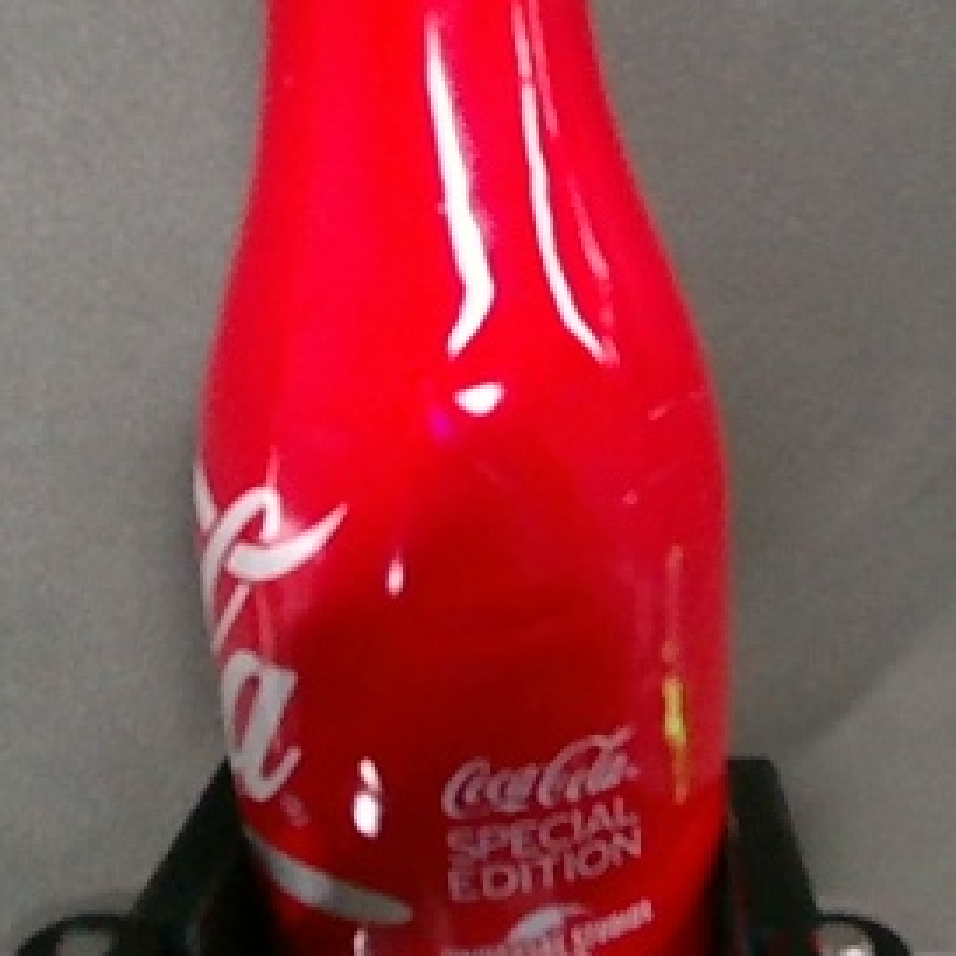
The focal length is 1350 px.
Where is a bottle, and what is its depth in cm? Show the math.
Pixel: (460, 502)
Opposite edges: (208, 378), (705, 378)
Size in the image = 705 − 208 = 497 px
Actual size ≈ 4.2 cm
Distance = focal length × actual size / size in the image = 1350 × 4.2 / 497 = 11.4 cm
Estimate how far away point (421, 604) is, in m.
0.10
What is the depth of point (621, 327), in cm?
10.8
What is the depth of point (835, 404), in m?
0.15
